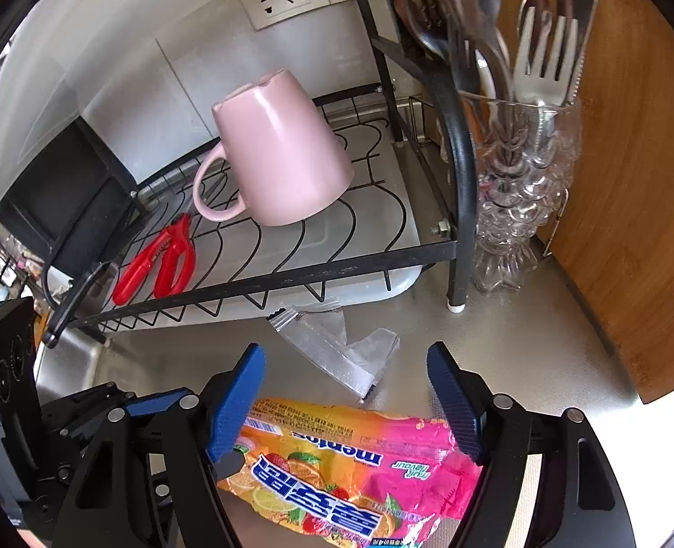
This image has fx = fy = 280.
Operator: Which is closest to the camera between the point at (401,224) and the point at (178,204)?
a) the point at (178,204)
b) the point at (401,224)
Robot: b
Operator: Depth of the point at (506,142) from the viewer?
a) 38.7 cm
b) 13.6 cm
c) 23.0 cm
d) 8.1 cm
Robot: d
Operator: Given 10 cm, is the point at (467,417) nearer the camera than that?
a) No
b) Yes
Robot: b
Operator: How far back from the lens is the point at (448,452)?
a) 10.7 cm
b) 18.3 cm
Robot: a
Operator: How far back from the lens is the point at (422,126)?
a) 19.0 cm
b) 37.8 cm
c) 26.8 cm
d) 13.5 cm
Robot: c
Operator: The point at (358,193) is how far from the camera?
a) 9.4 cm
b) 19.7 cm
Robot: b
